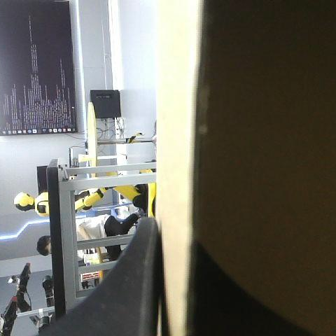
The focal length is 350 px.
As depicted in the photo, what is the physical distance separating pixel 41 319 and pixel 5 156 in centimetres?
311.2

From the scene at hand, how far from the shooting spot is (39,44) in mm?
4381

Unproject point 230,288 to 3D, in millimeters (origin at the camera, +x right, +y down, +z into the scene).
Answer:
(13, 26, 76)

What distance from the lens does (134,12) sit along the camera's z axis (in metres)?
3.652

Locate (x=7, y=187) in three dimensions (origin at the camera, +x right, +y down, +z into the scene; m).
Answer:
(-2.142, 0.264, 4.618)

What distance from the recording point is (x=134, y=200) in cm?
327.3

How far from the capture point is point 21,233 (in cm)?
475.5

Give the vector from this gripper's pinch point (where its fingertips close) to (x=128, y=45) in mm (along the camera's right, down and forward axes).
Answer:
(-462, -1460, 3869)

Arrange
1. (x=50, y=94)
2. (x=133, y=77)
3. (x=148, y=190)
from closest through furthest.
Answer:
1. (x=148, y=190)
2. (x=133, y=77)
3. (x=50, y=94)

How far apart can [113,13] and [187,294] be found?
489.7 centimetres

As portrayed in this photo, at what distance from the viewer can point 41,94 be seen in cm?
448.7

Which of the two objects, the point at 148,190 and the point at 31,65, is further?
the point at 31,65

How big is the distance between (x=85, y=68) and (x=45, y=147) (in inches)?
46.80

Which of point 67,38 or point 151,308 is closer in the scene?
point 151,308

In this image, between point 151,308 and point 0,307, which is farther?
point 0,307

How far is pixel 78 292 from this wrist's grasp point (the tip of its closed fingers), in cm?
160.8

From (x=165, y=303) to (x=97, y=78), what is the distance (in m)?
4.774

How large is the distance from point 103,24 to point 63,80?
0.922 meters

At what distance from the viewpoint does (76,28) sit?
14.596 feet

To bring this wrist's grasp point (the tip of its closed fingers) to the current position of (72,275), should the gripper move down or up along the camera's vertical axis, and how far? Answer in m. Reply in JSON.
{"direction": "down", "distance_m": 0.447}

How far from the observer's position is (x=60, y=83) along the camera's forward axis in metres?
4.514

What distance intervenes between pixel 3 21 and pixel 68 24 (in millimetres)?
780

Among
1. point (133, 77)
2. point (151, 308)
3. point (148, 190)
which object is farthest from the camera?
point (133, 77)

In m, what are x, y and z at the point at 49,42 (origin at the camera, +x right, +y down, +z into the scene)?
(-1.527, -1.631, 4.404)

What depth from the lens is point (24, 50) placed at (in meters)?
4.354

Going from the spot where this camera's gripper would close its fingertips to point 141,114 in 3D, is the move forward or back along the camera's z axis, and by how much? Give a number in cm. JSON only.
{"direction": "forward", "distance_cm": 354.2}

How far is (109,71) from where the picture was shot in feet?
15.166
